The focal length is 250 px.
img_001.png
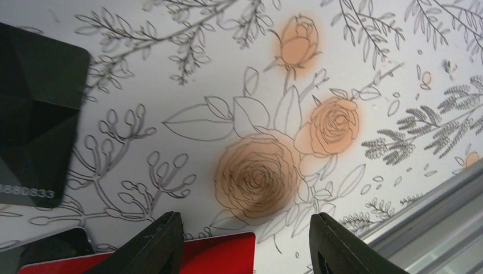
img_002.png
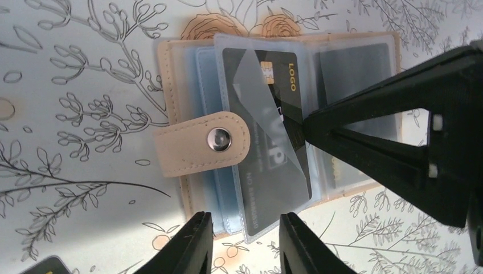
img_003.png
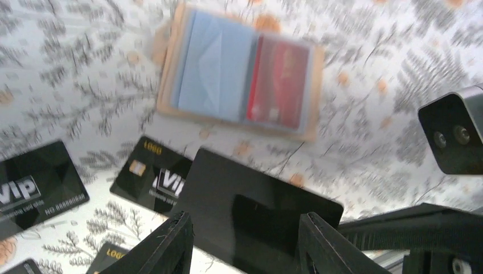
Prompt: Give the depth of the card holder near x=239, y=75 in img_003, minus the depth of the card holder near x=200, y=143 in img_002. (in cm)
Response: 13.4

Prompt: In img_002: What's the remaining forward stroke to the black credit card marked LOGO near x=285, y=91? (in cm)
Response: 5.9

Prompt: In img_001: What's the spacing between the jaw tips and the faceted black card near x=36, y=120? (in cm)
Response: 7.9

